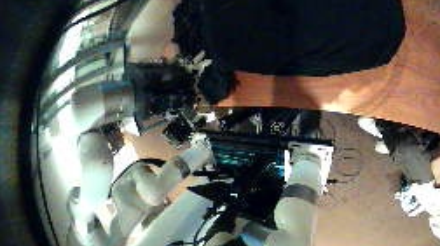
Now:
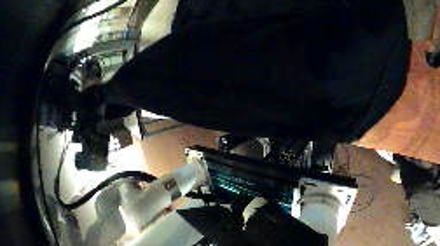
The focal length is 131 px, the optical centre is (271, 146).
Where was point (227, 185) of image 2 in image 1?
[228, 159]
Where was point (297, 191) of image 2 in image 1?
[287, 153]
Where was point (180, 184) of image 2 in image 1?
[189, 161]
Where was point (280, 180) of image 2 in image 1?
[272, 146]
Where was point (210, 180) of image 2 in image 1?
[213, 158]
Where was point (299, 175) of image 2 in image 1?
[288, 140]
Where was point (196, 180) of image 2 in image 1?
[201, 159]
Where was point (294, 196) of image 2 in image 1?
[285, 158]
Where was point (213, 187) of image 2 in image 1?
[216, 164]
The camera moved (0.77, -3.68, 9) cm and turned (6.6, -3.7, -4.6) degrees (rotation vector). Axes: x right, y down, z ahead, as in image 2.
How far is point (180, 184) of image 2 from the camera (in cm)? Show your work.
Match in image 1: (189, 161)
Lens distortion: too large to triangulate
Depth by eye ≈ 37.7 cm
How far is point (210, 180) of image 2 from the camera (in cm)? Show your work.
Match in image 1: (213, 158)
Lens distortion: too large to triangulate
Depth by eye ≈ 47.4 cm
